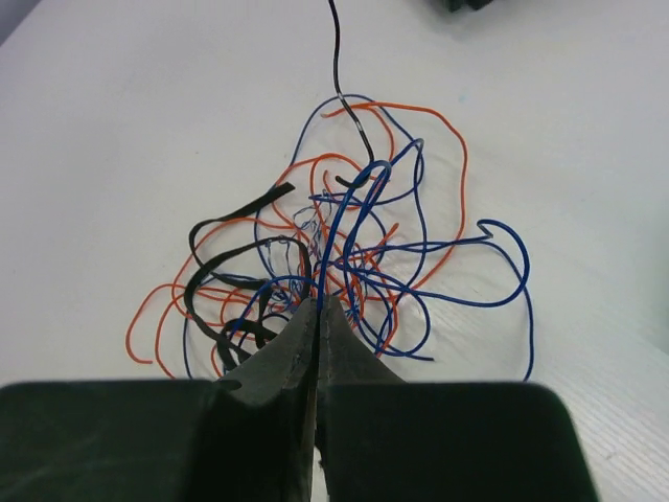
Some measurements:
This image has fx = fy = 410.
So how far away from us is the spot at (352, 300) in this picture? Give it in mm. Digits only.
245
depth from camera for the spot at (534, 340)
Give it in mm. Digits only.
212
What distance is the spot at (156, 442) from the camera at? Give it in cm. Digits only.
3.1
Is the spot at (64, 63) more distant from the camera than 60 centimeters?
No
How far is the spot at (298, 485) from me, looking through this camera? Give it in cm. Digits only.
7.1
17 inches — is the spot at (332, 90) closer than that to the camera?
Yes
